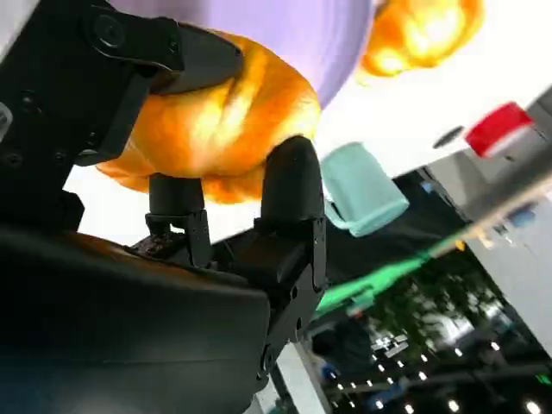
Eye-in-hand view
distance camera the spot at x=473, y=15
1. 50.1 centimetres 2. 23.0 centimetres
2. 23.0 centimetres
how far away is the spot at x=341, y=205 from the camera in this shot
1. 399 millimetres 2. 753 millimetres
1. 399 millimetres
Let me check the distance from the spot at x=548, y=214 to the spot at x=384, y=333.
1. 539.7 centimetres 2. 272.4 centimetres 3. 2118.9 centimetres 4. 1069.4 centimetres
2. 272.4 centimetres
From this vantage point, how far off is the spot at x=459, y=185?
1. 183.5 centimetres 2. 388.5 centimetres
1. 183.5 centimetres
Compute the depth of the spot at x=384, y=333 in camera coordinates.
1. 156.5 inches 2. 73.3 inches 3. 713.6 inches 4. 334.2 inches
1. 156.5 inches
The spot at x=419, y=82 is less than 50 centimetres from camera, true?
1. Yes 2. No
1. Yes
